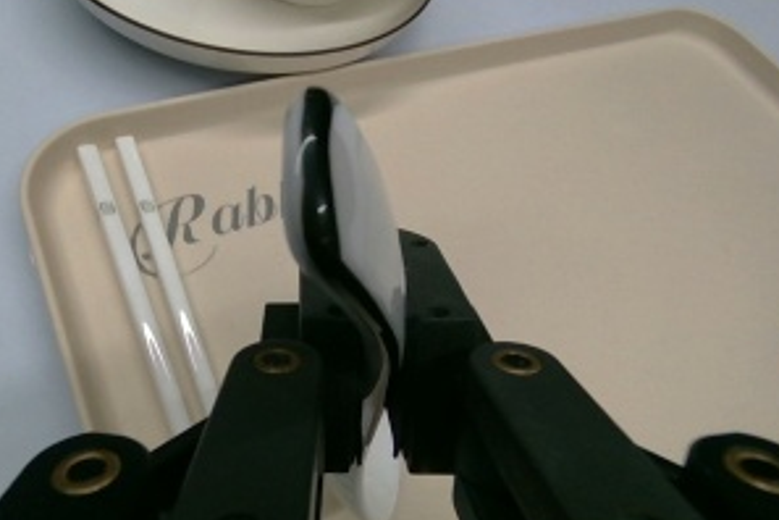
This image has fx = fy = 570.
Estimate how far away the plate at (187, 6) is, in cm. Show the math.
True size ~ 12.9 cm
Opposite edges: (98, 17), (415, 17)
Size in the image = 415 - 98 = 317 px
Distance from the camera = focal length * true size / size in the image = 570 * 12.9 / 317 = 23.2 cm
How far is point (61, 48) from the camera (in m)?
0.238
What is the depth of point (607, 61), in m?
0.302
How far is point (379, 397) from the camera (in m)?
0.085
